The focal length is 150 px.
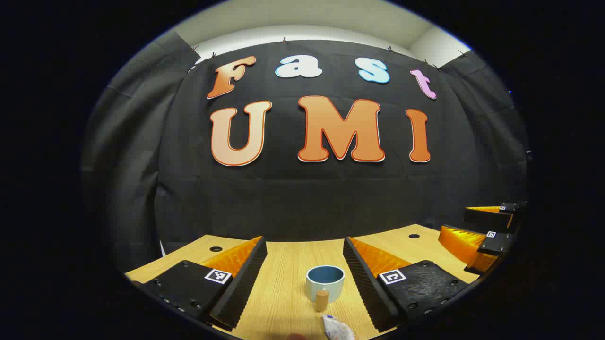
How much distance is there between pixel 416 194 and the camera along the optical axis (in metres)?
0.642

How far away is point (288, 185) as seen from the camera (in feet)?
2.120

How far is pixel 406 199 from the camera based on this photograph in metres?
0.645

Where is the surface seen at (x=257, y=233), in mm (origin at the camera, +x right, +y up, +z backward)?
(-213, -326, -640)

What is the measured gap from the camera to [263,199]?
643 mm

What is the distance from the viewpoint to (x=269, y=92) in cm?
65.7

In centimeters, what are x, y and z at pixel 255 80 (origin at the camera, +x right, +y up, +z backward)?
(-25.7, 57.3, -65.7)

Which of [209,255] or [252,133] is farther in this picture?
[252,133]

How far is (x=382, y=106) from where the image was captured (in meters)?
0.636

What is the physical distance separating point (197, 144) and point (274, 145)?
43.5 centimetres

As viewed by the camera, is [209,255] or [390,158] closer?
[209,255]

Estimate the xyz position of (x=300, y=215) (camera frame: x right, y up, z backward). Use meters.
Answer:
(-0.007, -0.215, -0.644)

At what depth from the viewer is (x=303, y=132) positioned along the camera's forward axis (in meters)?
0.652

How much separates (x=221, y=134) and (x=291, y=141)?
0.355 m

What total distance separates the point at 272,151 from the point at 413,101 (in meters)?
0.910

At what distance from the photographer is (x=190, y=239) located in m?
0.623

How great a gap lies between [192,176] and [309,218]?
2.117ft

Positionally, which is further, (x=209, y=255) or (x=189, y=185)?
(x=189, y=185)

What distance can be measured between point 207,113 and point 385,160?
967 millimetres

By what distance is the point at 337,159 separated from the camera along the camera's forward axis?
2.124 feet

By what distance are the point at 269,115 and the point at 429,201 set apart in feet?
3.385
